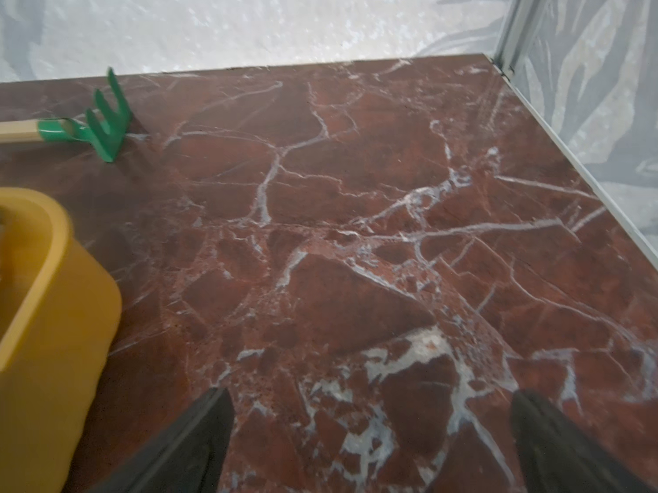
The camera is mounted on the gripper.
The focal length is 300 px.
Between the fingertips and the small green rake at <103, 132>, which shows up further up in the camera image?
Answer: the small green rake at <103, 132>
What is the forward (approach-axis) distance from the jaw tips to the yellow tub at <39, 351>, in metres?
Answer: 0.021 metres
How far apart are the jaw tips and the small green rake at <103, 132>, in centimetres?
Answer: 30.0 centimetres
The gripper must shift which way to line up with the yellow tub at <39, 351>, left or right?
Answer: left
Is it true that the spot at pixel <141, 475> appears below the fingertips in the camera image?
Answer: yes
